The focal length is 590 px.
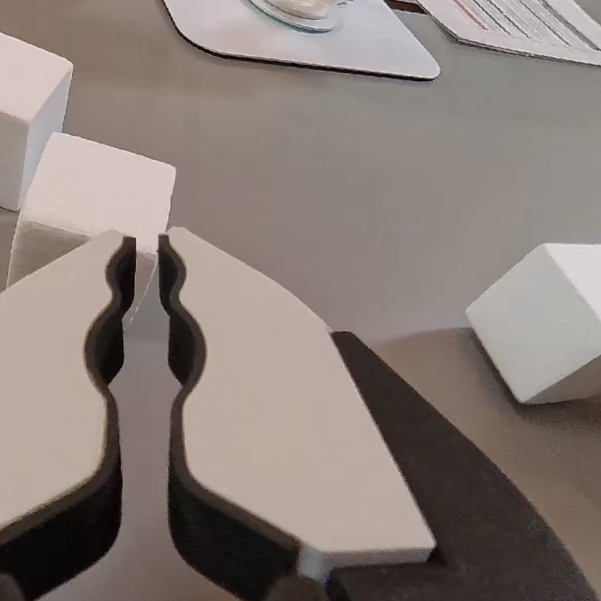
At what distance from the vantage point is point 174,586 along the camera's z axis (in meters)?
0.18

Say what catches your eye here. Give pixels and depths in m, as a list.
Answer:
- document stand (290, 13): 0.447 m
- white foam cube (98, 189): 0.194 m

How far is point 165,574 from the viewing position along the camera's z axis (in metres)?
0.18

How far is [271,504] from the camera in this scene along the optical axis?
0.233ft

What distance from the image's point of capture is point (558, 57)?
0.64m

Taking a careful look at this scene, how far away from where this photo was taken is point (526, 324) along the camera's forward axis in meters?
0.29

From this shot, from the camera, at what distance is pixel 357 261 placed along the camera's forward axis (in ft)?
1.03

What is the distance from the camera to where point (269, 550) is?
0.223 ft
